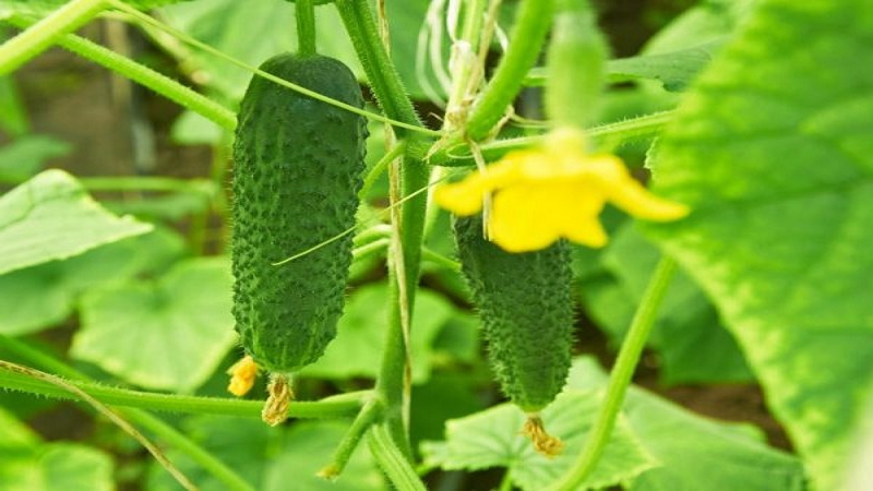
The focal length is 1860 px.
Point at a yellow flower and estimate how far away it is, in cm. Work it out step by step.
Location: (553, 194)
Endpoints: (433, 196), (684, 205)
Size in the image = sqrt((684 - 433)**2 + (205 - 196)**2) = 251 px
True size ~ 5.6 cm
Distance from the camera = focal length * true size / size in the image = 1860 * 5.6 / 251 = 41.5 cm
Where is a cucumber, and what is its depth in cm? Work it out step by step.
Location: (295, 208)
Endpoints: (279, 372), (306, 56)
Size in the image = sqrt((306 - 279)**2 + (372 - 56)**2) = 317 px
True size ~ 10.0 cm
Distance from the camera = focal length * true size / size in the image = 1860 * 10.0 / 317 = 58.7 cm
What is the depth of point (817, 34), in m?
0.425
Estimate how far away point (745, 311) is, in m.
0.431
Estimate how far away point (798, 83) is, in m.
0.427
